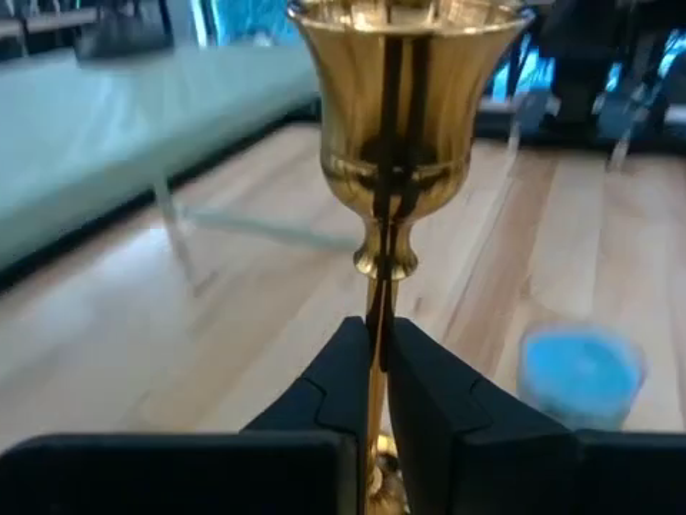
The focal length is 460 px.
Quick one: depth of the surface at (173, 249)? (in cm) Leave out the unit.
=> 39.6
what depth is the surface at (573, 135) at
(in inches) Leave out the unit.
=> 20.0
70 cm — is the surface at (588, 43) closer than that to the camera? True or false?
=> true
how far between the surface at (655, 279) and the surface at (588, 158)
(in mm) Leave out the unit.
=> 231
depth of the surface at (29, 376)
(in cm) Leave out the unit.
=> 27.5
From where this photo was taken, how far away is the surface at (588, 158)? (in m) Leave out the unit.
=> 0.507
